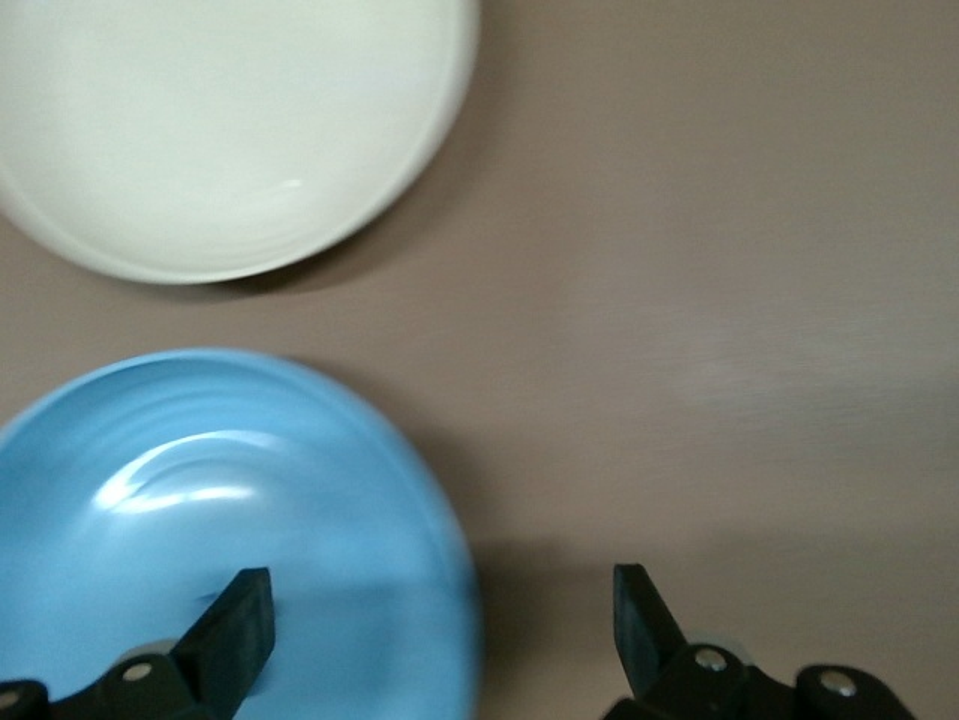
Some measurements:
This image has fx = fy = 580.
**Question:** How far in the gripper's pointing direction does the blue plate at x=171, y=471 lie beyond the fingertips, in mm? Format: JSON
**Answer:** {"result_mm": 60}

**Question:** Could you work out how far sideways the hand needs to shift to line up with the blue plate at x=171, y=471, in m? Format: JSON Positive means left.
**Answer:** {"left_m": 0.108}

